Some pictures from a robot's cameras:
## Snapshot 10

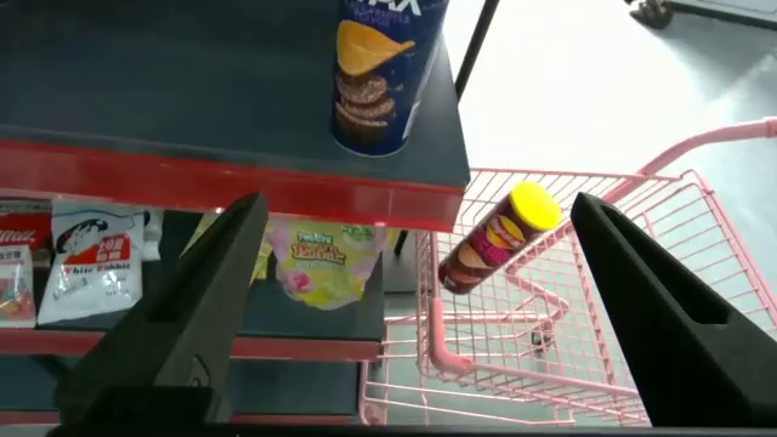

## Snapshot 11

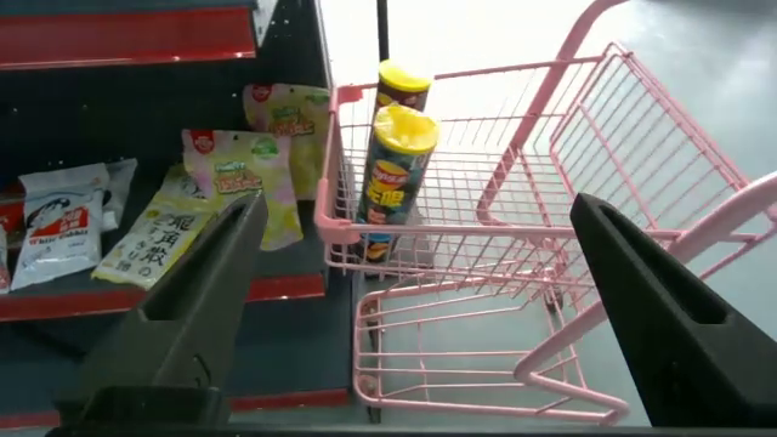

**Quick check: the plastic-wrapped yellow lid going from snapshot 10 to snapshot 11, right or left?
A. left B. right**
A

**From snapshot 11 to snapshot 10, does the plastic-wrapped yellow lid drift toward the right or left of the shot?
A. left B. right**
B

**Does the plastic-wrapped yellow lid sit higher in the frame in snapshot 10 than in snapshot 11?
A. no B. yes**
A

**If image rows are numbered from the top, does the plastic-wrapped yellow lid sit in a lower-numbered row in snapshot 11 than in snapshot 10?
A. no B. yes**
B

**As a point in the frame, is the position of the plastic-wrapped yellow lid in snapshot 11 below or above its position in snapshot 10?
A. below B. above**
B

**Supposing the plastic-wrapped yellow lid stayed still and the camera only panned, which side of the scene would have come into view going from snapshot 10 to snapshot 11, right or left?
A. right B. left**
A

